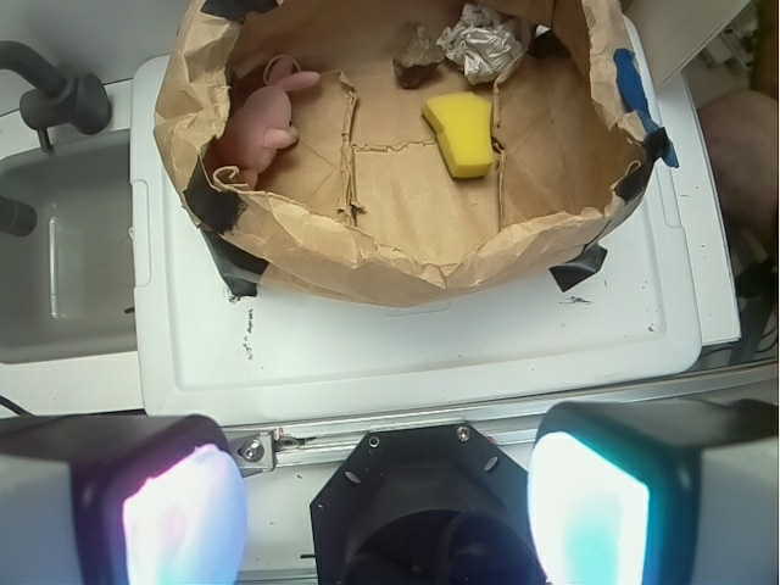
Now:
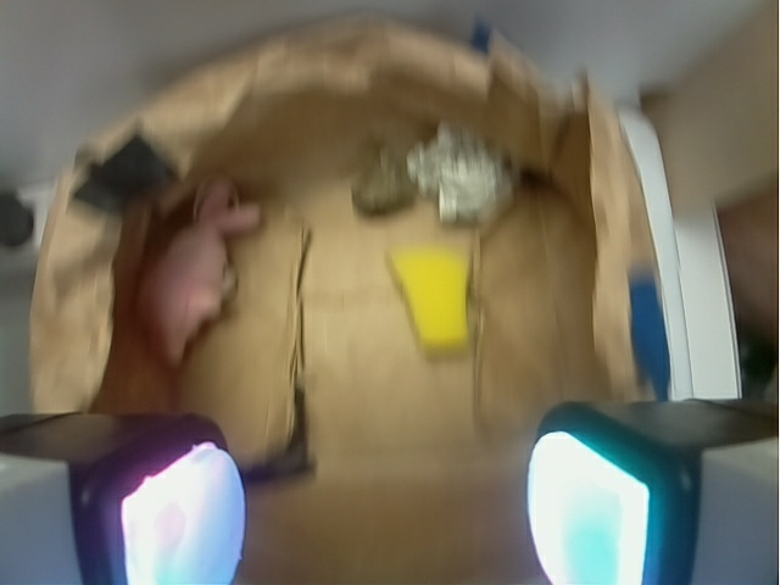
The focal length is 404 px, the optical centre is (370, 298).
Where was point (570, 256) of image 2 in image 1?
[571, 106]
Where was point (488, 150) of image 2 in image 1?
[502, 25]
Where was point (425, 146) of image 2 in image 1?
[453, 28]
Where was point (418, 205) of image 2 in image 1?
[447, 74]
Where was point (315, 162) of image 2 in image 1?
[362, 43]
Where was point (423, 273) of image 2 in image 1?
[454, 112]
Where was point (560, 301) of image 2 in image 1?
[564, 144]
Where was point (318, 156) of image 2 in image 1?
[365, 37]
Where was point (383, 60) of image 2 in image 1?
out of view
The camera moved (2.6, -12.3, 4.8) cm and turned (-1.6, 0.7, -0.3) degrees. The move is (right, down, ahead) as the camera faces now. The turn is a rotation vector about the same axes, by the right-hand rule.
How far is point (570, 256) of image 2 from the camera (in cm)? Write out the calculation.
In image 1: (571, 106)
Lens distortion: too large to triangulate
Estimated depth ≈ 23.2 cm
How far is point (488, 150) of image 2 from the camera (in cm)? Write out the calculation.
In image 1: (502, 25)
Lens distortion: too large to triangulate
Estimated depth ≈ 22.4 cm
